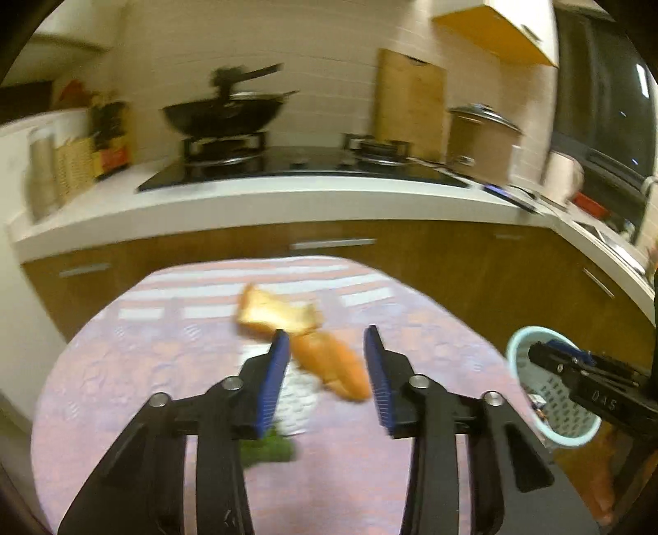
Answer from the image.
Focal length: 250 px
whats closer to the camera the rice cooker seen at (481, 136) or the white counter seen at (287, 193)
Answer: Pretty sure it's the white counter.
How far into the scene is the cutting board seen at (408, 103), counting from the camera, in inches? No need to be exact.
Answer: The depth is 31 in.
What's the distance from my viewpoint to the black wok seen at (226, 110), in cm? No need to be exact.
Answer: That's 39 cm.
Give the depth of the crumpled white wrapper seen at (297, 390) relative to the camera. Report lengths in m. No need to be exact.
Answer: The camera is 0.22 m from the crumpled white wrapper seen at (297, 390).
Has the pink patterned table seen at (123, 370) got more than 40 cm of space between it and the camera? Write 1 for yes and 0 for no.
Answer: 0
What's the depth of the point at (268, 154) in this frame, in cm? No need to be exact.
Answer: It's roughly 57 cm from the lens.
